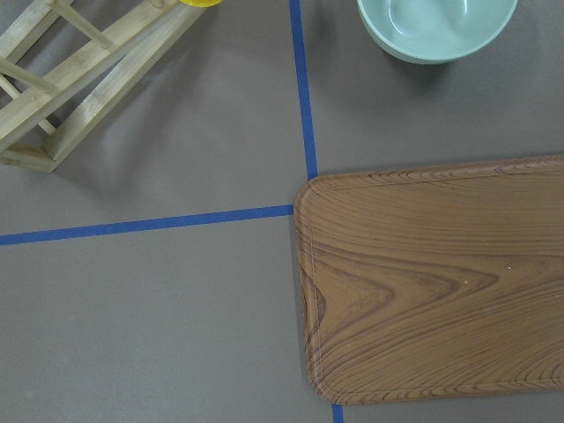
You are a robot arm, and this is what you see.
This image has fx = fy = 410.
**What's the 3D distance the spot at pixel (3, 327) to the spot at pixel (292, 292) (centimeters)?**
29.3cm

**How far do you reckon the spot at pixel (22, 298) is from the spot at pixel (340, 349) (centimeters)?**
32.0cm

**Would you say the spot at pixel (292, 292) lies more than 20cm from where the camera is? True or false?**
True

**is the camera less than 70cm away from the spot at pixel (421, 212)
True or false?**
True

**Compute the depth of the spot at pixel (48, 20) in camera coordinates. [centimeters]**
39.9cm

